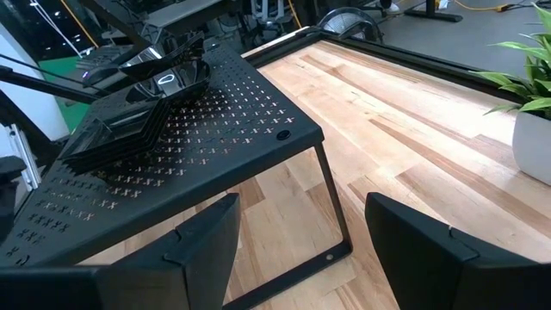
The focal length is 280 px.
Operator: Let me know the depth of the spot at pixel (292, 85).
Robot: 567 millimeters
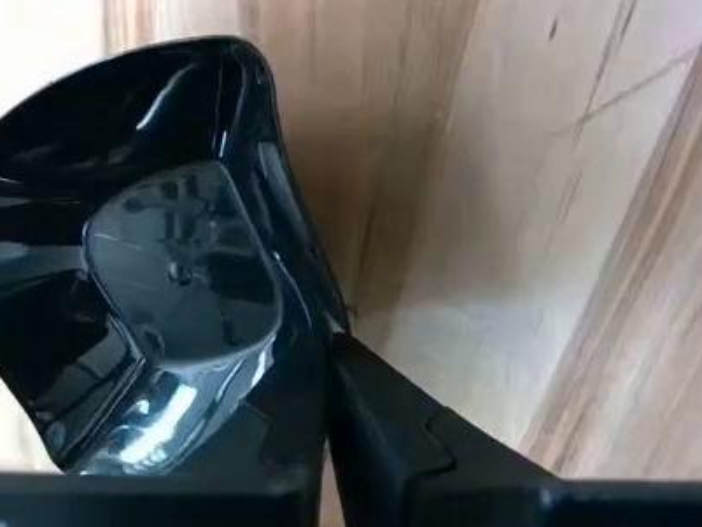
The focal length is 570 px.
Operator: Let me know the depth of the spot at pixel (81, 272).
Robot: 101 millimeters
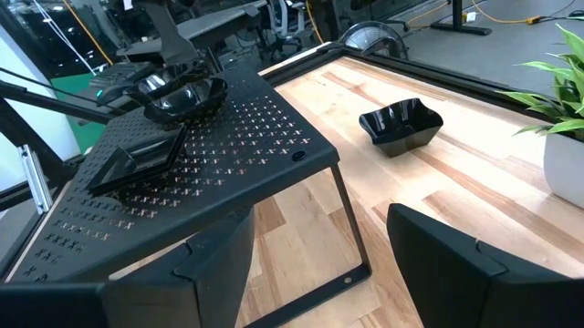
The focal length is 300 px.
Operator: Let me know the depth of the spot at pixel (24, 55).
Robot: 2849 millimeters
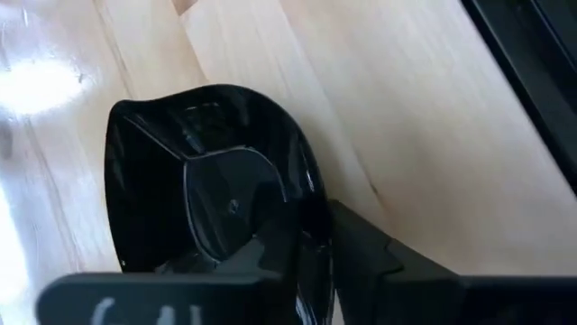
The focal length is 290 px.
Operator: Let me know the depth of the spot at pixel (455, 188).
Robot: 94 millimeters
